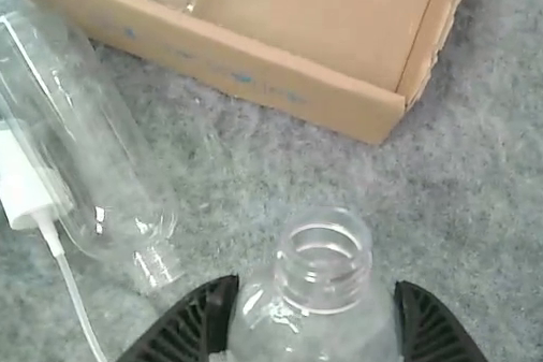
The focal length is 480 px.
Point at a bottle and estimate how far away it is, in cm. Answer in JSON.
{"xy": [67, 115], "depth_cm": 20.1}
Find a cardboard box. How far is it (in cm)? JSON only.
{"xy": [332, 42], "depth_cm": 23.4}
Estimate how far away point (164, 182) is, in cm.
22.4
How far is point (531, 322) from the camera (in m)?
0.21
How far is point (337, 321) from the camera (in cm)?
12.3
